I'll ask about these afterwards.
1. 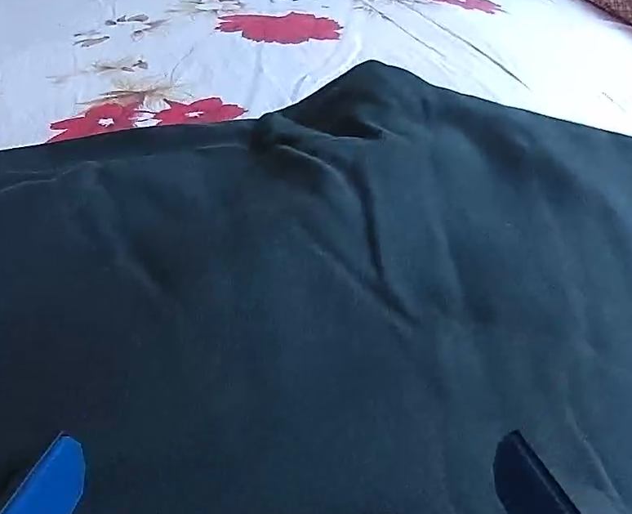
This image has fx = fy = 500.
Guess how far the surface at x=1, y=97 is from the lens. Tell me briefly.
Looks like 11.4 in.
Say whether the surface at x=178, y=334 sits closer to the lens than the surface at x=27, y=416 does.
No.
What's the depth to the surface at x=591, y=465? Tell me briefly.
5.6 in from the camera.
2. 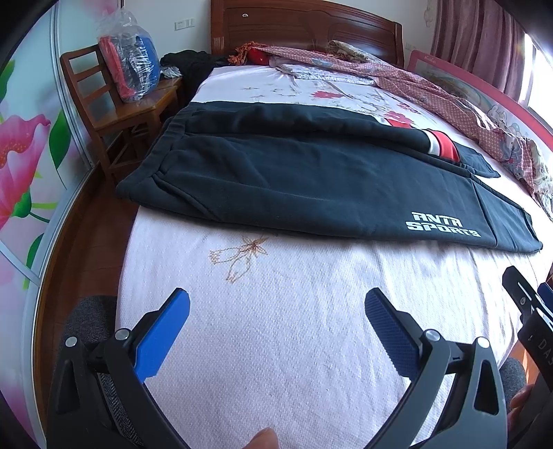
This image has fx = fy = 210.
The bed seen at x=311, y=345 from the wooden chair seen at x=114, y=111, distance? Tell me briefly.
Around 46.8 in.
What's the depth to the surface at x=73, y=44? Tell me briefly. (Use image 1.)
Looks like 13.9 in.
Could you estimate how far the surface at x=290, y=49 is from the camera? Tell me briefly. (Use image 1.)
Its depth is about 14.3 in.
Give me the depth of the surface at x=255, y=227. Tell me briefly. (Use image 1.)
It's roughly 7.1 in from the lens.
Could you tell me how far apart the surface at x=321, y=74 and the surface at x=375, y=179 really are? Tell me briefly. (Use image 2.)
It comes to 32.9 in.
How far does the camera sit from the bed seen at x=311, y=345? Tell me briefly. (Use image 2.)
Approximately 5.6 in.
